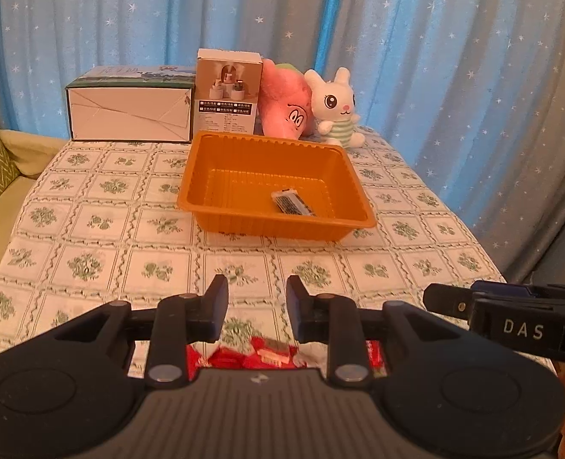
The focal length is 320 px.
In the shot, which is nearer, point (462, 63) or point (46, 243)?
point (46, 243)

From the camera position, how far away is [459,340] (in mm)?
70

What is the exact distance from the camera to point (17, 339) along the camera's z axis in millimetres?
252

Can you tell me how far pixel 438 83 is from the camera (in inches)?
33.02

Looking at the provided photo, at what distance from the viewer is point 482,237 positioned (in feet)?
3.940

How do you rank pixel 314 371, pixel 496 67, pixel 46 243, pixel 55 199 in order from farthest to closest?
pixel 496 67, pixel 55 199, pixel 46 243, pixel 314 371

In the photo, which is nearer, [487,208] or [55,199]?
[55,199]

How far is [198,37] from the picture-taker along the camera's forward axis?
0.796 m

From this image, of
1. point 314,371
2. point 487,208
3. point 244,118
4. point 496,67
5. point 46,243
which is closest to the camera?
point 314,371

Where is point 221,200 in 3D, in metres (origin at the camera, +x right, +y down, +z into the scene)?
(-0.097, -0.046, 0.505)

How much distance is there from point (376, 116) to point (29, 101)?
131.7 centimetres

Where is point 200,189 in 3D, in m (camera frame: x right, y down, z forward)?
(-0.127, -0.062, 0.478)

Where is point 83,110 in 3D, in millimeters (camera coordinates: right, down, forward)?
(-408, -241, 527)

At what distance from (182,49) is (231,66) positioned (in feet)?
1.328

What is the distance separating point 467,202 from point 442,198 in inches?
7.78

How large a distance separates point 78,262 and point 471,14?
3.716 ft

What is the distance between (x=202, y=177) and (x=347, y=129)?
0.362 metres

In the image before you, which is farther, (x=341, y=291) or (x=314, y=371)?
(x=341, y=291)

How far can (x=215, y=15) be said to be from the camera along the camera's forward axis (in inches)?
28.87

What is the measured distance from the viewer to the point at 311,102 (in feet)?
2.160

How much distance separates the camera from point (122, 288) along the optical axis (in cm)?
35.0

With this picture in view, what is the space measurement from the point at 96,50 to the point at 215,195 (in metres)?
0.766

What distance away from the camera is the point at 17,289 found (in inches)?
11.59
